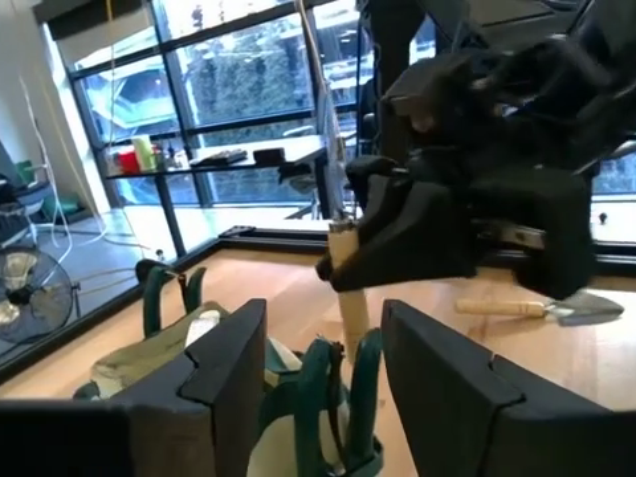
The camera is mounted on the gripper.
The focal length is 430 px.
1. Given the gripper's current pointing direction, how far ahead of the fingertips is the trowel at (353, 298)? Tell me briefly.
13.3 centimetres forward.
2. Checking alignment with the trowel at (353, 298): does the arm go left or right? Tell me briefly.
Right.
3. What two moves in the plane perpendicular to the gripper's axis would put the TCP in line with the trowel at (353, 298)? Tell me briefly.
Move the gripper 3.1 centimetres right and 6.3 centimetres down.
